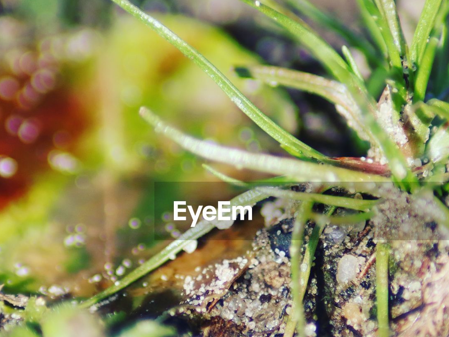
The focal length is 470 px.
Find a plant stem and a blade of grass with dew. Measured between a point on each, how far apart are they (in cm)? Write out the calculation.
Plant stem: pixel (299, 313), depth: about 3.5 cm
Blade of grass with dew: pixel (265, 160), depth: about 3.4 cm
Gap in the image plane: about 1.2 cm
Depth gap = 3.5 - 3.4 = 0.1 cm
Straight-line distance = sqrt(gap in the image plane^2 + depth gap^2) = sqrt(1.2^2 + 0.1^2) = 1.2 cm
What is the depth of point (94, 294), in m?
0.044
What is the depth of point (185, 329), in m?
0.041
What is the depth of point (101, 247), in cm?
4.9
